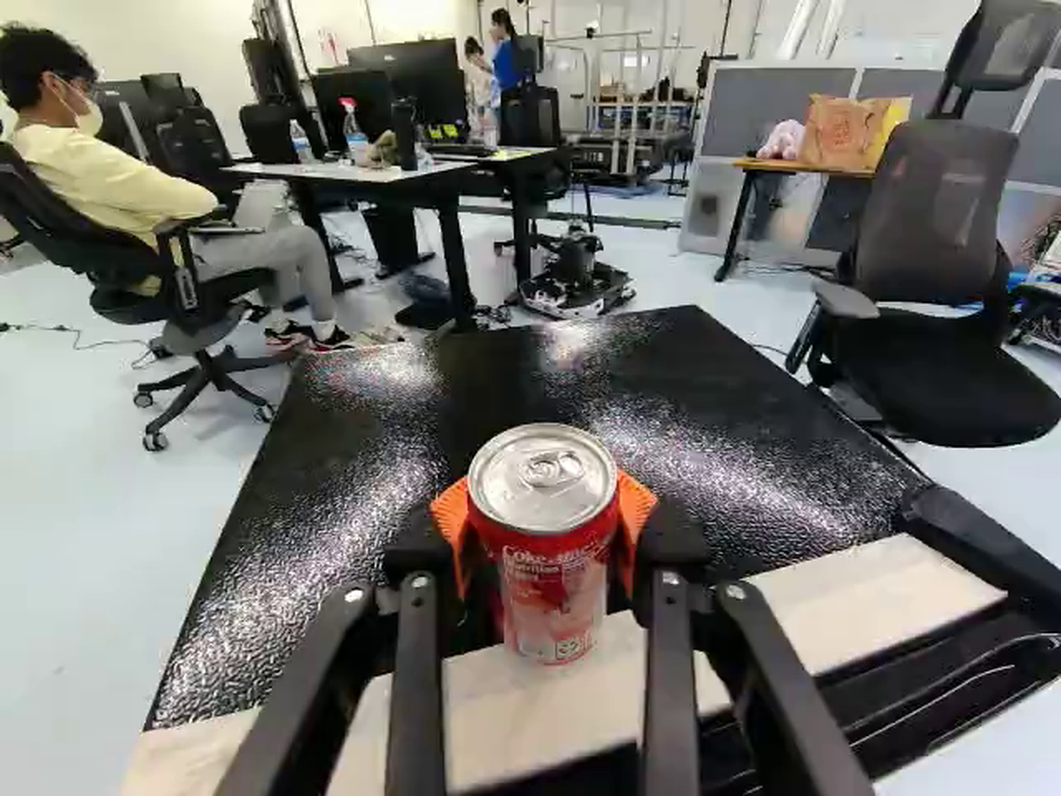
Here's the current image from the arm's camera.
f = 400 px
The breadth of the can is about 4.3 centimeters.
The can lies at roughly 13.9 centimeters from the camera.
